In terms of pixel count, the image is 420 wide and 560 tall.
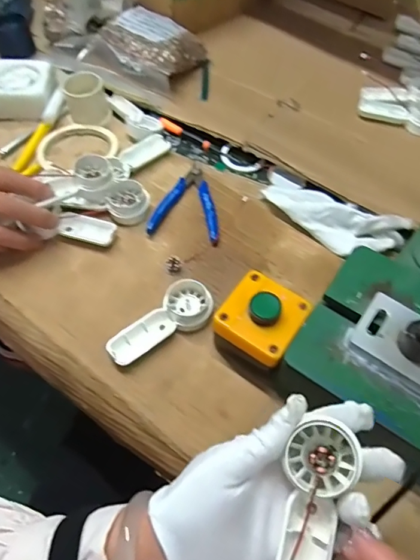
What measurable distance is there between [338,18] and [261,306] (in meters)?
0.66

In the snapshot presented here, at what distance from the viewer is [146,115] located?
0.60 metres

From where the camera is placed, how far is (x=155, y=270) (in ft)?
1.56

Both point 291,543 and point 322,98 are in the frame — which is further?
point 322,98

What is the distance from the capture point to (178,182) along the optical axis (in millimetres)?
532

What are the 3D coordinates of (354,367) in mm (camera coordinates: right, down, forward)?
(120, 72, 364)

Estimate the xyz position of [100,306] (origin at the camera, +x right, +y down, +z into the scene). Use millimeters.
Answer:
(-113, 27, 451)

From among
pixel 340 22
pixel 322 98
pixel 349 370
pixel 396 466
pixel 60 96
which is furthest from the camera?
pixel 340 22

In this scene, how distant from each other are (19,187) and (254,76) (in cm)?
41.9

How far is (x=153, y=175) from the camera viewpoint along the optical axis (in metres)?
0.55

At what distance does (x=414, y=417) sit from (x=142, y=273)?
0.29 metres

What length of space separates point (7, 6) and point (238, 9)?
373 mm

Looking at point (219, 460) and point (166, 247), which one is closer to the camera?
point (219, 460)

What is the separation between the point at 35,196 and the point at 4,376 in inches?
31.11

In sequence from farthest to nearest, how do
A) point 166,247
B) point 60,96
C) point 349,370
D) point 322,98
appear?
1. point 322,98
2. point 60,96
3. point 166,247
4. point 349,370

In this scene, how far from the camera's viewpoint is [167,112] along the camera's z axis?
0.60 m

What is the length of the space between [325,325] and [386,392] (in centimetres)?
7.2

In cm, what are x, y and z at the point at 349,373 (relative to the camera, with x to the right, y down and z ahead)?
(11.4, 7.6, 36.0)

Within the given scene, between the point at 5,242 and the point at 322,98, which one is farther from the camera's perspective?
the point at 322,98

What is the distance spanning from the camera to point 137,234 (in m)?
0.50

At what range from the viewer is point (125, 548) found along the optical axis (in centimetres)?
26.7

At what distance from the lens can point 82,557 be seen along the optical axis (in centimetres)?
27.0

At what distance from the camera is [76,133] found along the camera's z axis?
1.914ft
